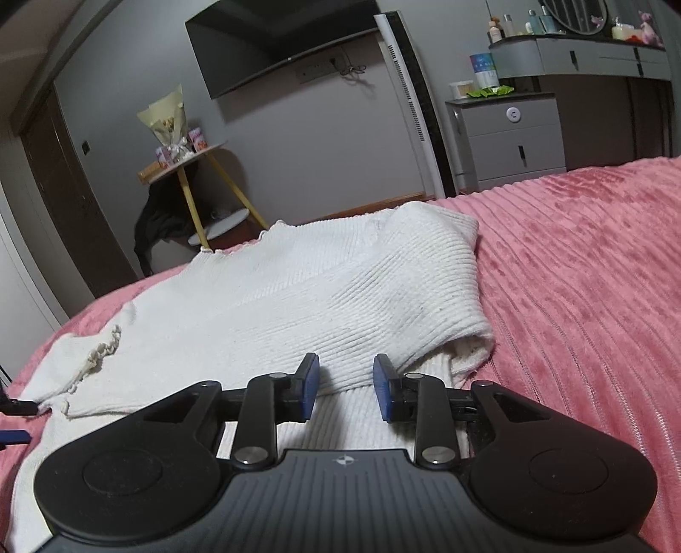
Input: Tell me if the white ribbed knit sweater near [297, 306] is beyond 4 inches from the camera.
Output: Yes
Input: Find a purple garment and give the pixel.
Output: Purple garment not visible
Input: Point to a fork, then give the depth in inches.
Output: Not in frame
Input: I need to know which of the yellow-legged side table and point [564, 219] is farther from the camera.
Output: yellow-legged side table
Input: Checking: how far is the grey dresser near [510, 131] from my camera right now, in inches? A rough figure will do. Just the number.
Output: 38
